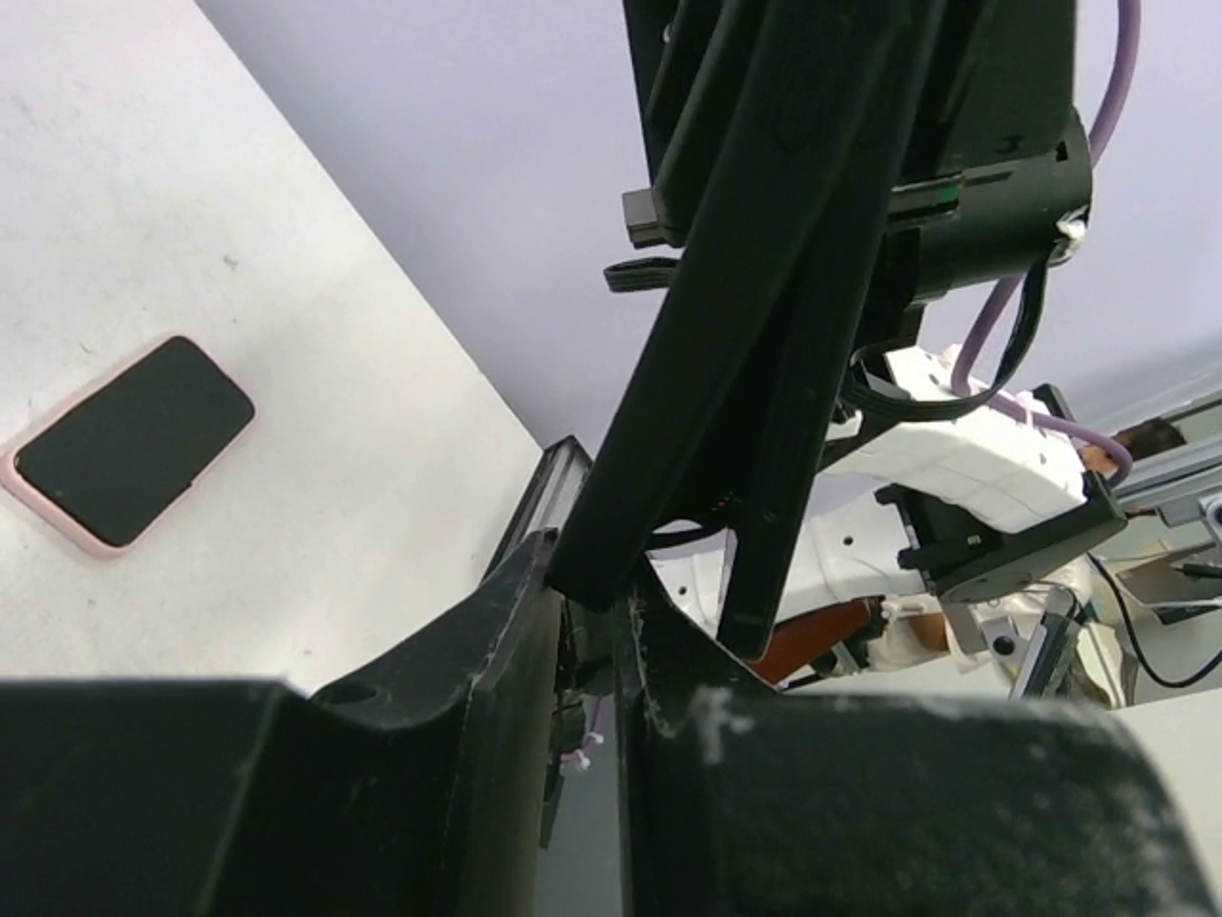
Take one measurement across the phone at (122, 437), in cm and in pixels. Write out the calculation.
True span ≈ 7.4 cm
Endpoints: (81, 394), (179, 496)
Span in pixels = √((179 - 81)² + (496 - 394)²) = 141 px
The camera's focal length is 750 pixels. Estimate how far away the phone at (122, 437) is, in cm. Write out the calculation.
Depth = focal length × true span / span in pixels = 750 × 7.4 / 141 = 39.4 cm
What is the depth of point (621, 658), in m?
0.088
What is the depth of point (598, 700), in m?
0.723
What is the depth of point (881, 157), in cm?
9.8
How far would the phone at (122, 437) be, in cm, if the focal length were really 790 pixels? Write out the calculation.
Depth = focal length × true span / span in pixels = 790 × 7.4 / 141 = 41.5 cm
